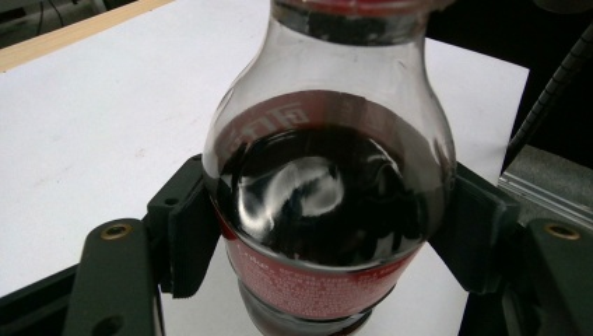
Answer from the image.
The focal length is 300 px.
The additional distance from the camera to the surface at [129, 88], beyond the dark drink at [329, 203], is twenty-six centimetres.
The image puts the surface at [87, 73] at a depth of thirty-four centimetres.
Looking through the camera, the surface at [144, 23] is about forty-two centimetres away.
Measured from the camera, the surface at [258, 23] sits behind the surface at [392, 247] by thirty-seven centimetres.
In the comparison between the surface at [360, 93] and the surface at [21, 181], the closer to the camera is the surface at [360, 93].
